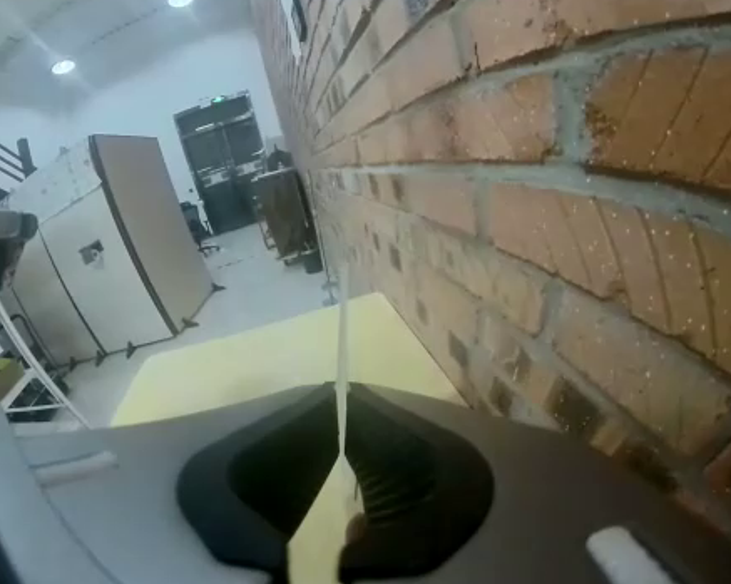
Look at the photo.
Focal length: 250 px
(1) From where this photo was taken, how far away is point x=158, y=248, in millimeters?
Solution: 1835 mm
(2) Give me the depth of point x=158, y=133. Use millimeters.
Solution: 3589 mm
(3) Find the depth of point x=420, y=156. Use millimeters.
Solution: 231 mm
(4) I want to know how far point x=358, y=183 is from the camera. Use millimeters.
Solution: 480 mm
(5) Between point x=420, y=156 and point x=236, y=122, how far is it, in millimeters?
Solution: 5782 mm
